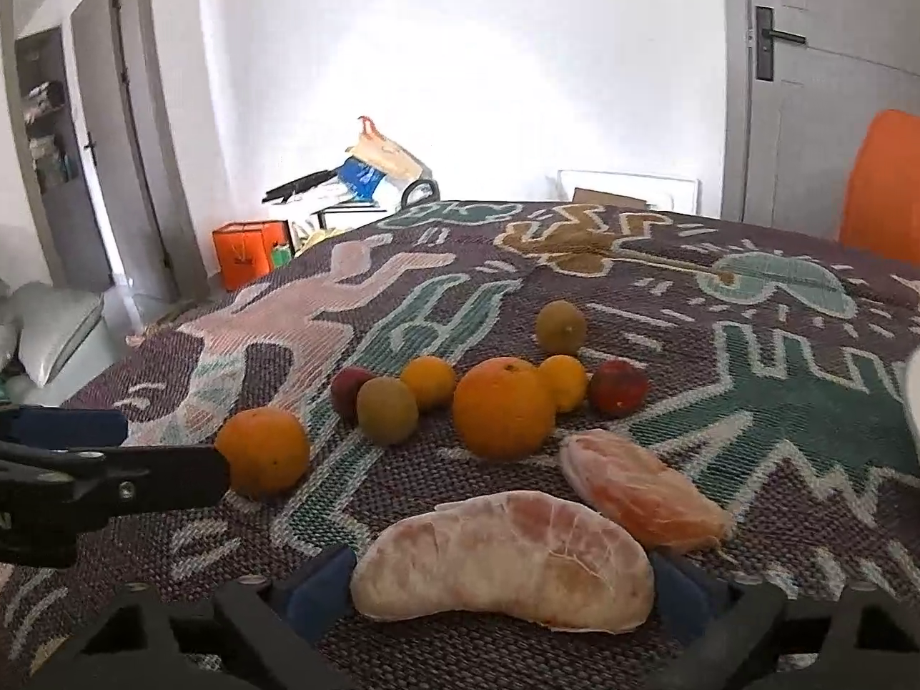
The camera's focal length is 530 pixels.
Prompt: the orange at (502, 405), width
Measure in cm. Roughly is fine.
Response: 4

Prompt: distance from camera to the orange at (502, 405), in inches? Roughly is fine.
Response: 8

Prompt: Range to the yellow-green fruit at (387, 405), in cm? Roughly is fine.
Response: 21

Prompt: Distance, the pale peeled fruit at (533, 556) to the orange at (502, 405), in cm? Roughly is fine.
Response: 8

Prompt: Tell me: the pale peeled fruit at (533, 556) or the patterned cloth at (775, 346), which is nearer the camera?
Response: pale peeled fruit

